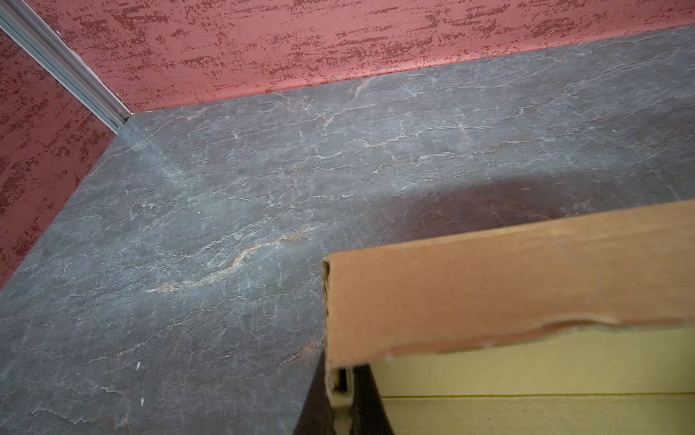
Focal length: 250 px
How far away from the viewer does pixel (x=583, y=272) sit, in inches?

2.7 inches

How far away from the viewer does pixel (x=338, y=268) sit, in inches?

3.2 inches

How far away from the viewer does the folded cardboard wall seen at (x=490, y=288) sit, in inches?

2.7 inches

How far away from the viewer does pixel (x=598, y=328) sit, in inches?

2.4 inches

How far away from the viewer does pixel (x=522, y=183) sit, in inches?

9.6 inches

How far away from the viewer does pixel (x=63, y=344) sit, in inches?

9.4 inches

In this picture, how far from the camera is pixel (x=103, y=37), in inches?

14.8 inches

